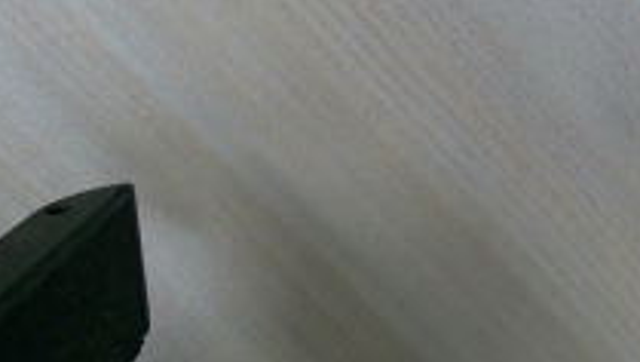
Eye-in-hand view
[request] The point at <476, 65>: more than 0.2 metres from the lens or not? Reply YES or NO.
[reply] NO
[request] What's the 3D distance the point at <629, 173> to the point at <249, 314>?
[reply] about 0.082 metres
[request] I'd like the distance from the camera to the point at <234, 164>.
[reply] about 0.126 metres
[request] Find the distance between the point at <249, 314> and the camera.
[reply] about 0.131 metres
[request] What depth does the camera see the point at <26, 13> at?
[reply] about 0.120 metres
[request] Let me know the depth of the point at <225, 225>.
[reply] about 0.128 metres
